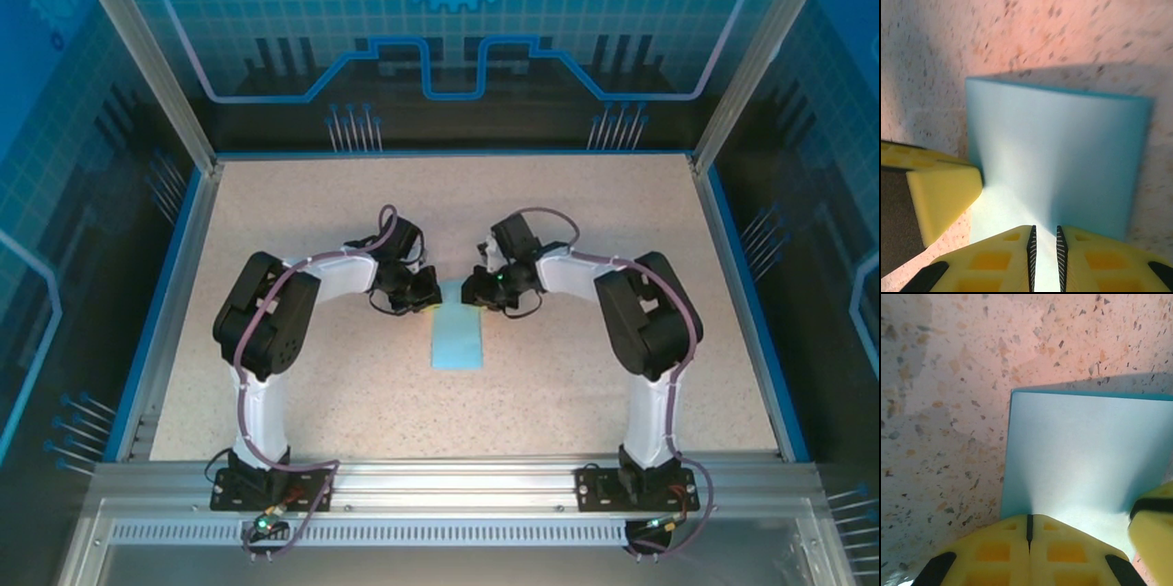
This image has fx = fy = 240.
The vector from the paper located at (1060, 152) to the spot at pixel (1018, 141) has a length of 1 inch.
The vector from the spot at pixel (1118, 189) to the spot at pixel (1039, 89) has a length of 2 inches.
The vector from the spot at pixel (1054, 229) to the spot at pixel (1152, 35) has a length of 3 inches.
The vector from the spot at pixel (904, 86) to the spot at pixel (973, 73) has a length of 3 inches.
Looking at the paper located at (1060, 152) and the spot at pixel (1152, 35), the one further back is the paper located at (1060, 152).
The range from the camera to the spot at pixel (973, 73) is 5 inches.
